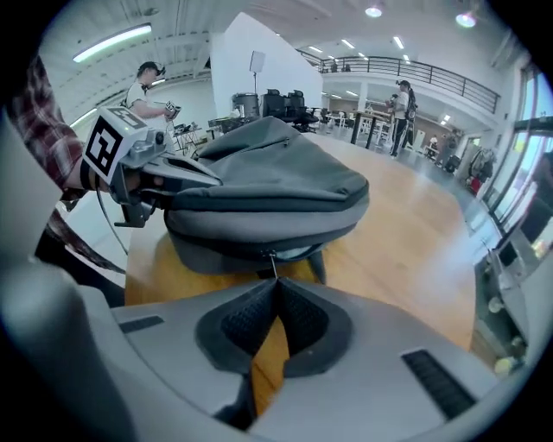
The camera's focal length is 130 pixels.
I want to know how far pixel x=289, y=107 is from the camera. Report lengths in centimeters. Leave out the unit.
279.5
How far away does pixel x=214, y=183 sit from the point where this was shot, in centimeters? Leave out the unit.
17.1
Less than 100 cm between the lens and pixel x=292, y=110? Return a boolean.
False
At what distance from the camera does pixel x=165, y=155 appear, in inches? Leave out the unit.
5.8
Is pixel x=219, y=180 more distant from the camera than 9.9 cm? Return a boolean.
True
